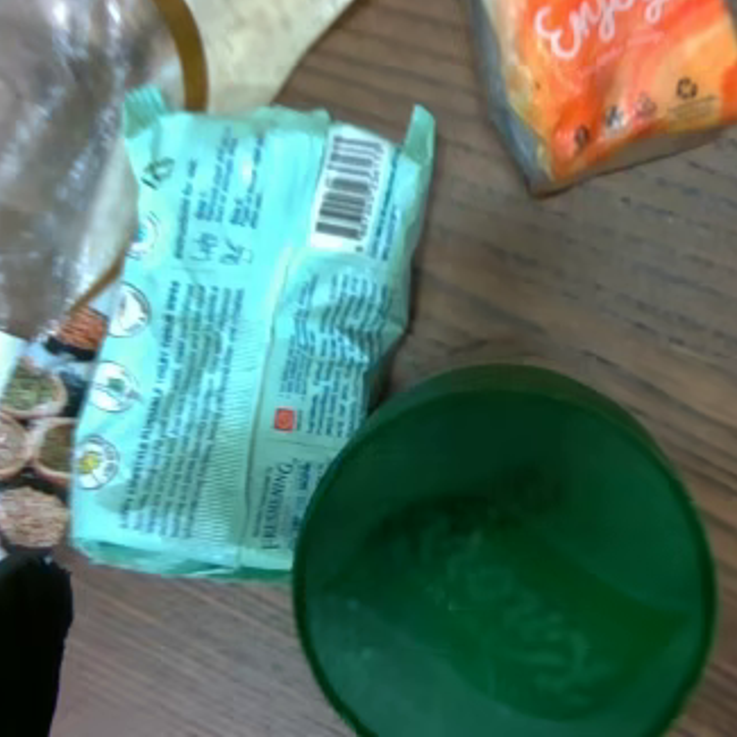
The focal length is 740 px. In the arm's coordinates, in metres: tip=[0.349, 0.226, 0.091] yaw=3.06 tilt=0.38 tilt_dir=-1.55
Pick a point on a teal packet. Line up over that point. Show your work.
Teal packet: pixel (257, 325)
Going straight down, the gripper lands at: (449, 545)
Gap right in the image ≈ -0.051 m
Gap up in the image ≈ 0.030 m
Image right, in the arm's axes = (cos(yaw), sin(yaw)) = (cos(3.06), sin(3.06)) = (-0.997, 0.082)
Image up, in the arm's axes = (-sin(yaw), cos(yaw)) = (-0.082, -0.997)
Move = gap right * image right + gap up * image up = -0.051 * (-0.997, 0.082) + 0.030 * (-0.082, -0.997) = (0.048, -0.034) m
New position = tip + move = (0.349, 0.226) + (0.048, -0.034) = (0.397, 0.192) m
Distance to move = sqrt(0.048^2 + (-0.034)^2) = 0.059 m
Lined up to begin with (within 0.02 m)? 0.059 >= 0.02, so no
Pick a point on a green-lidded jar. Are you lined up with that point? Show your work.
Green-lidded jar: pixel (509, 593)
Going straight down, the gripper lands at: (449, 545)
Gap right in the image ≈ 0.009 m
Gap up in the image ≈ -0.007 m
Image right, in the arm's axes = (cos(yaw), sin(yaw)) = (cos(3.06), sin(3.06)) = (-0.997, 0.082)
Image up, in the arm's axes = (-sin(yaw), cos(yaw)) = (-0.082, -0.997)
Move = gap right * image right + gap up * image up = 0.009 * (-0.997, 0.082) + (-0.007) * (-0.082, -0.997) = (-0.008, 0.008) m
New position = tip + move = (0.349, 0.226) + (-0.008, 0.008) = (0.341, 0.234) m
Distance to move = sqrt((-0.008)^2 + 0.008^2) = 0.011 m
Lined up (within 0.02 m)? 0.011 < 0.02, so yes
